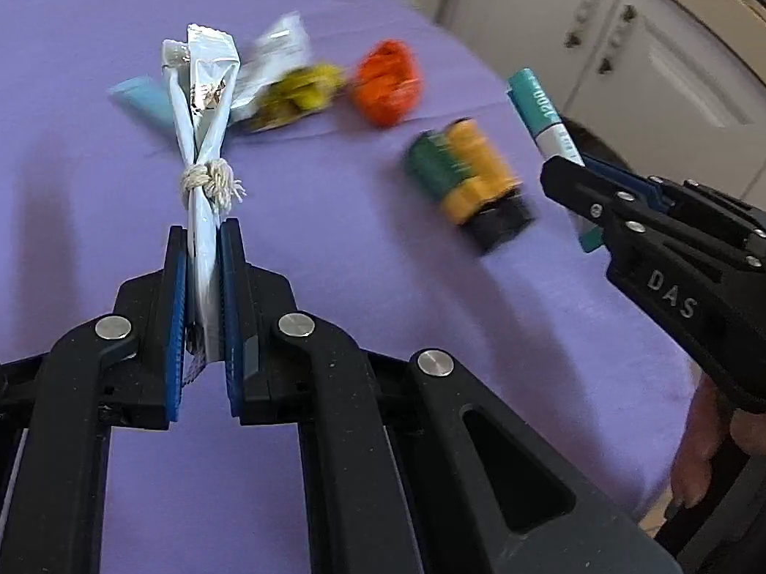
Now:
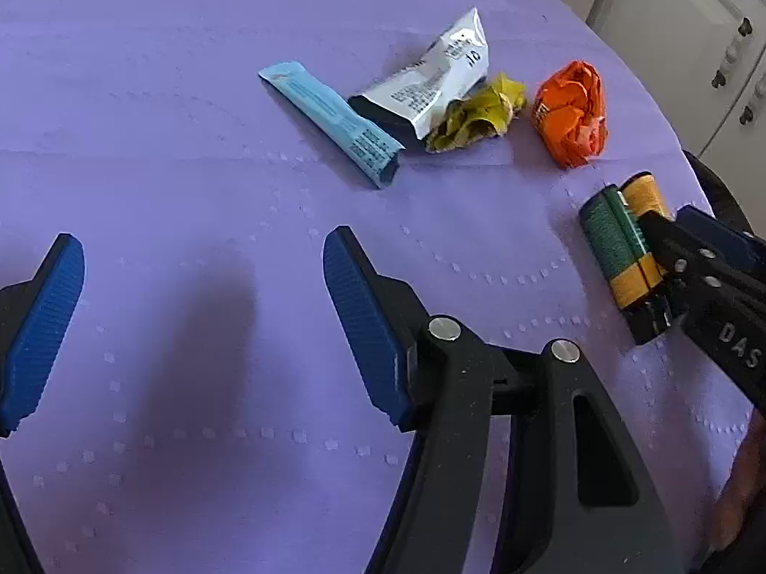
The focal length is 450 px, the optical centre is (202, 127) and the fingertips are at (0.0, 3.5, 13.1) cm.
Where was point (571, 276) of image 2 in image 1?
[399, 209]
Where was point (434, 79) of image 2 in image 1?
[255, 72]
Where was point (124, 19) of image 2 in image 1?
out of view
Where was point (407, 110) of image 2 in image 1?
[232, 100]
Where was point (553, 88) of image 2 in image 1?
[369, 64]
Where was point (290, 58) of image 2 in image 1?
[137, 74]
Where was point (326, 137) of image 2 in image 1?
[162, 132]
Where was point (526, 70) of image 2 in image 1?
[351, 56]
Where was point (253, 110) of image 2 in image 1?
[104, 120]
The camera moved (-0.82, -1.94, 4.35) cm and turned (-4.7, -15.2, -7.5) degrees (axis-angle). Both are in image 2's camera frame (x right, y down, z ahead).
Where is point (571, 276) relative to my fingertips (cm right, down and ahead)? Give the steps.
Match in image 1: (399, 209)
Lens distortion: too large to triangulate
Estimated depth ≈ 12.8 cm
Right of the camera ≈ 14.9 cm
Down from the camera ≈ 6.0 cm
Offset = (right, down, depth) − fingertips = (14.9, 6.0, 12.8) − (0.0, 3.5, 13.1) = (14.9, 2.5, -0.3) cm
If I closed now, would that point be between the fingertips? no
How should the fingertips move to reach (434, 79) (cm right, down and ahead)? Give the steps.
Match in image 1: (255, 72)
Lens distortion: too large to triangulate
Estimated depth ≈ 17.6 cm
Right of the camera ≈ 10.1 cm
Down from the camera ≈ -2.1 cm
Offset = (right, down, depth) − fingertips = (10.1, -2.1, 17.6) − (0.0, 3.5, 13.1) = (10.1, -5.6, 4.5) cm
If I closed now, would that point be between the fingertips? no
